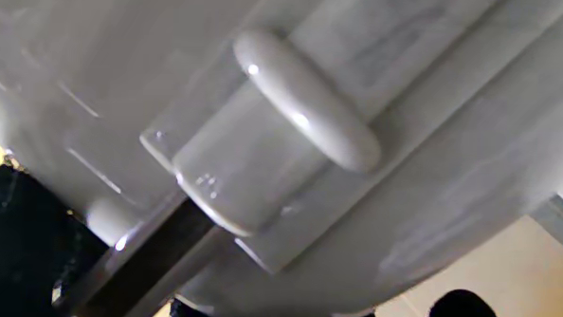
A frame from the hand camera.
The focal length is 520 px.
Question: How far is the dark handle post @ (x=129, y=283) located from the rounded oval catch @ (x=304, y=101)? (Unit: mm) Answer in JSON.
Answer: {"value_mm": 39}

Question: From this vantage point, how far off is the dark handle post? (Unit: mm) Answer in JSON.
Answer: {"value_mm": 80}

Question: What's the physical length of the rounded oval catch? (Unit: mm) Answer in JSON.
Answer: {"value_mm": 24}

